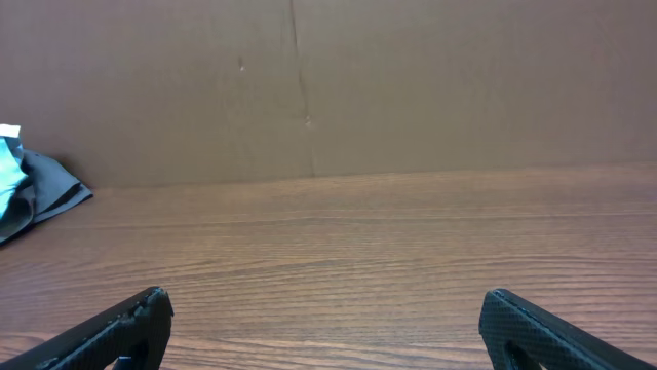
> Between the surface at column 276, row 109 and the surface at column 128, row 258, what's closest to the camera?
surface at column 128, row 258
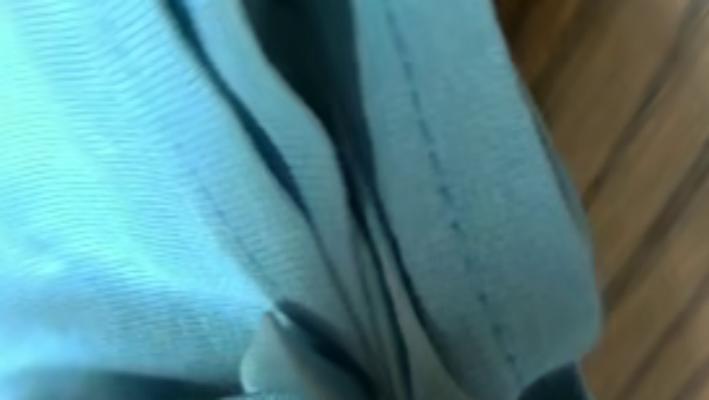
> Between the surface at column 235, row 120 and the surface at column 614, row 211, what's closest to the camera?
surface at column 235, row 120
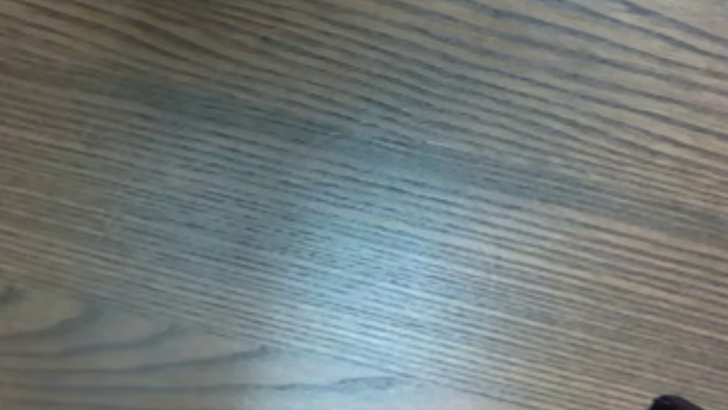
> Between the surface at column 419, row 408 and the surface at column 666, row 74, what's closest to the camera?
surface at column 666, row 74
